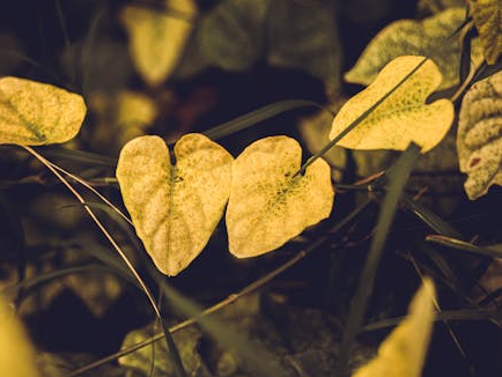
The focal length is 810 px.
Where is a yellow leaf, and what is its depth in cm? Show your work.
Pixel: (175, 196)
Edge pixels: (174, 274), (181, 138)
Size in pixels = √((181 − 174)² + (274 − 138)²) = 136 px
Actual size ≈ 5.3 cm
Distance from the camera = focal length × actual size / size in pixels = 810 × 5.3 / 136 = 31.6 cm
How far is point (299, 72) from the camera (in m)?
0.452
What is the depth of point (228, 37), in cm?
43.7
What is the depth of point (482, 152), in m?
0.318
